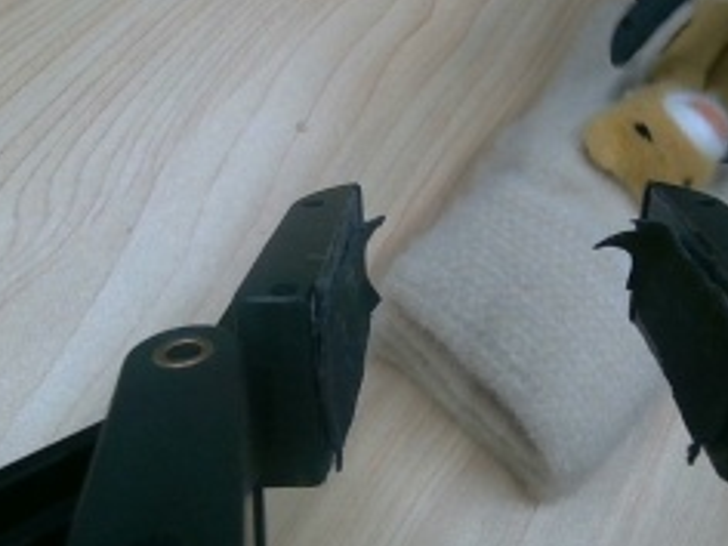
Which is the more faraway one, pixel (396, 442) or pixel (149, 146)? Answer: pixel (149, 146)
Could you figure out which of pixel (448, 436) and pixel (257, 408) is farther away? Answer: pixel (448, 436)
Distance from camera: which is greater, pixel (559, 260) or pixel (396, 161)? Answer: pixel (396, 161)
please estimate depth for pixel (146, 143)
(in cm) Just the number. Answer: 21.7
Give the 3D distance separating pixel (396, 161) and pixel (448, 436). (in cm) Just the number. Answer: 9.1
how far is pixel (146, 143) from pixel (559, 260) in real life
(in cm) Just the number. Answer: 13.1
